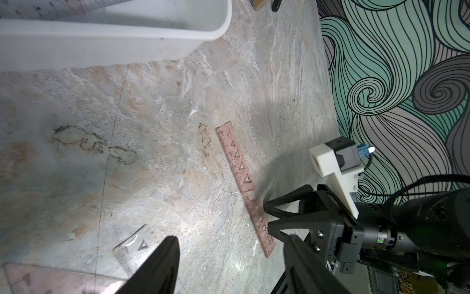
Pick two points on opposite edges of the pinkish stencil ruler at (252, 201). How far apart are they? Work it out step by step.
Actual span ≈ 21.0 cm
Edge pixels: (222, 125), (272, 251)
Span in the image = sqrt((272 - 222)^2 + (251 - 125)^2) = 136 px
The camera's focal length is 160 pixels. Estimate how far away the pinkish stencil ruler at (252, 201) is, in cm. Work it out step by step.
Distance from the camera = focal length * actual span / span in the image = 160 * 21.0 / 136 = 24.7 cm
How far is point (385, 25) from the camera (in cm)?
46.4
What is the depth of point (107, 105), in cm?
14.2
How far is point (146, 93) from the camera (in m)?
0.164
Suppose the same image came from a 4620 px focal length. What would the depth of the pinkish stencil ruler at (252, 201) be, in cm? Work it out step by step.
Distance from the camera = focal length * actual span / span in the image = 4620 * 21.0 / 136 = 713.4 cm
